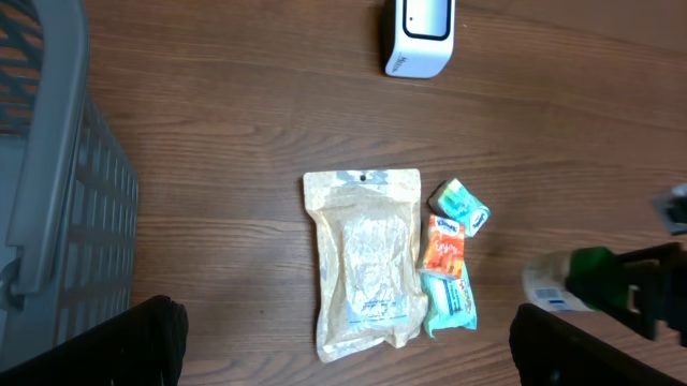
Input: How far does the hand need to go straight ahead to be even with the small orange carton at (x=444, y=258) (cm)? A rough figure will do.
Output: About 29 cm, forward only.
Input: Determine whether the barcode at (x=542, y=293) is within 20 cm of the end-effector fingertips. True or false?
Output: False
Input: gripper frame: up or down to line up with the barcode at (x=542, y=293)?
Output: You'd move down.
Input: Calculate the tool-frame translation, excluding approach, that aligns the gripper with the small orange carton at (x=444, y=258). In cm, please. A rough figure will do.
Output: Shift 13 cm right and 19 cm down.
